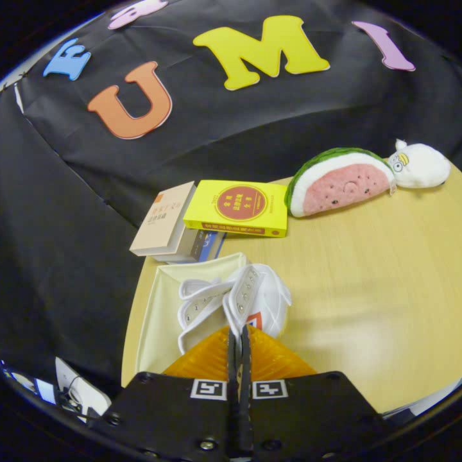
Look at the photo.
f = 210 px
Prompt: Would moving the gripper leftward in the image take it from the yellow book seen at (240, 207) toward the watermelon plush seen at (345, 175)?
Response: no

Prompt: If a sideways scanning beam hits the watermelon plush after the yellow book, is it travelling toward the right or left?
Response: right

